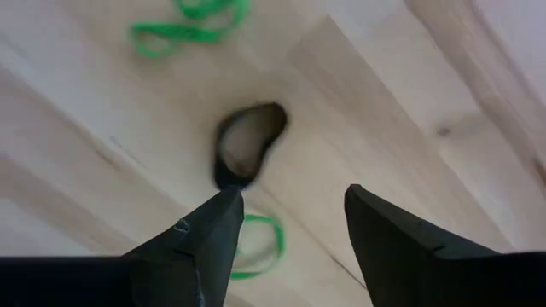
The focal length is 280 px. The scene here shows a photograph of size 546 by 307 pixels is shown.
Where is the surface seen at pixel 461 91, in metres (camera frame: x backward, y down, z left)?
(-0.148, -0.032, -0.103)

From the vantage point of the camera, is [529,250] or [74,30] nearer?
[74,30]

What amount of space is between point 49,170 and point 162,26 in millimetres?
109

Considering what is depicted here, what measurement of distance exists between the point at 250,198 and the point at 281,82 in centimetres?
7.2

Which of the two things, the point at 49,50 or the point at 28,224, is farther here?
the point at 28,224

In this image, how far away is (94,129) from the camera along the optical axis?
0.504 feet

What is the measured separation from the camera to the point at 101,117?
0.15 m

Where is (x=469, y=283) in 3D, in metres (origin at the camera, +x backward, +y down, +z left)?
(-0.049, 0.024, -0.036)

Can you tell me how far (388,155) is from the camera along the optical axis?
0.16 metres

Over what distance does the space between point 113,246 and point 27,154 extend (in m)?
0.07

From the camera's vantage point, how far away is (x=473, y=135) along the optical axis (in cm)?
15.7

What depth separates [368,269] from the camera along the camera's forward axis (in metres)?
0.09

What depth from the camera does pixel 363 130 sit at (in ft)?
0.51

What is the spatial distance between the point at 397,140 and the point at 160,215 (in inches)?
5.92

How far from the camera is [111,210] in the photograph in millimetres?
173

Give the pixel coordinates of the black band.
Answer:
(247, 146)

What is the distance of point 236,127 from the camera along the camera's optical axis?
15.4 cm

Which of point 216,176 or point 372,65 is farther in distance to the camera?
point 216,176
